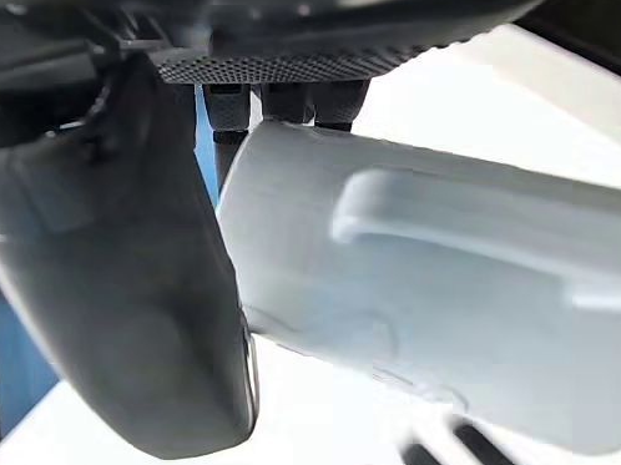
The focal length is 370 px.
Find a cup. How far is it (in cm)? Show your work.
Location: (440, 272)
Endpoints: (419, 391), (470, 159)
Apparent span = sqrt((470 - 419)**2 + (391 - 159)**2) = 238 px
Physical span ~ 5.1 cm
Distance from the camera = focal length * physical span / apparent span = 370 * 5.1 / 238 = 7.9 cm
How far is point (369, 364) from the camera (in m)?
0.083
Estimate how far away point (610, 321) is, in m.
0.071
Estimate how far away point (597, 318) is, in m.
0.072
